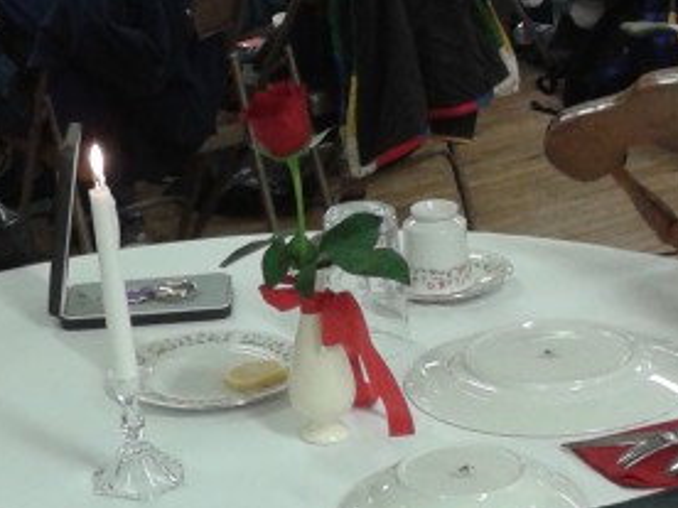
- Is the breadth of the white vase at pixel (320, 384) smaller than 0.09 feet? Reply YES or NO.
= NO
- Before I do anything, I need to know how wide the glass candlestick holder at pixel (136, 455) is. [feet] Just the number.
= 0.2
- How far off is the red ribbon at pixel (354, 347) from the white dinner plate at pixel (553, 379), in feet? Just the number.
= 0.6
